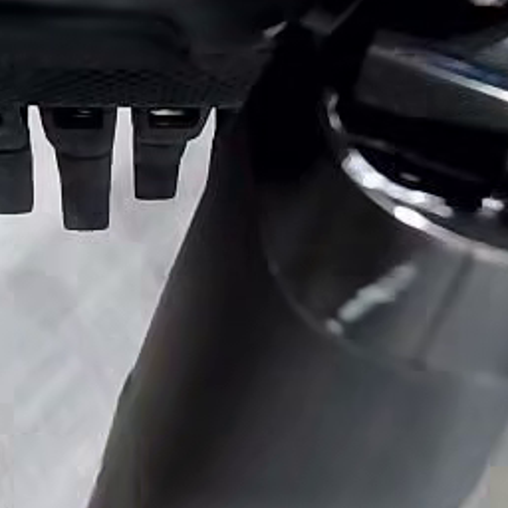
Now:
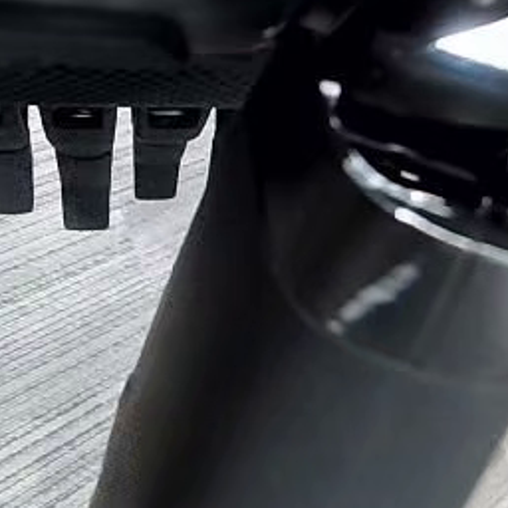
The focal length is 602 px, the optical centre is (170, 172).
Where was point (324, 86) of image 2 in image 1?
moved
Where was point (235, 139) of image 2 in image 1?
on the gripper
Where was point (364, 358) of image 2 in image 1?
on the gripper
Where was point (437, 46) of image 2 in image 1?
moved
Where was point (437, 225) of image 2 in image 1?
on the gripper
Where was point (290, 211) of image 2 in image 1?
on the gripper
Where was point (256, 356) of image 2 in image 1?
on the gripper
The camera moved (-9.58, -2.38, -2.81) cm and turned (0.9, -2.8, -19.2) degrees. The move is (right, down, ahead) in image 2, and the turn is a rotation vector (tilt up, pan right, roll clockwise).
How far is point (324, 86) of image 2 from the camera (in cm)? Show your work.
Same point in image 1: it moved, so can't triangulate
Depth by eye ~ 6.8 cm
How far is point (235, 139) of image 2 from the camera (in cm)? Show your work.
Same point in image 1: it moves with the camera, so can't triangulate
Depth by eye ~ 7.8 cm
